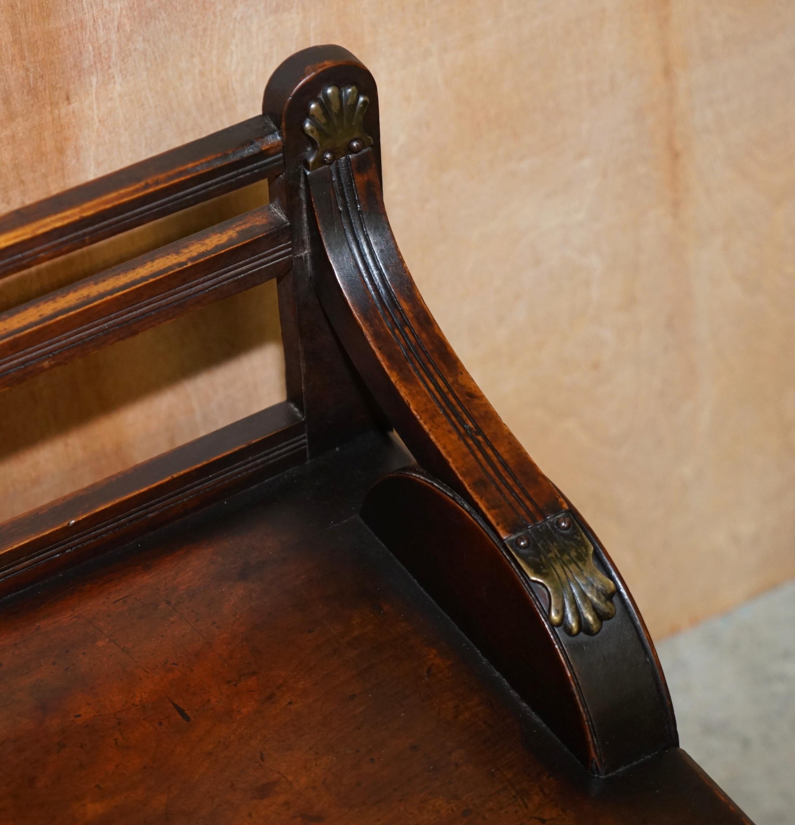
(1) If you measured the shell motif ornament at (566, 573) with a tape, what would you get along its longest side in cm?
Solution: 5.8
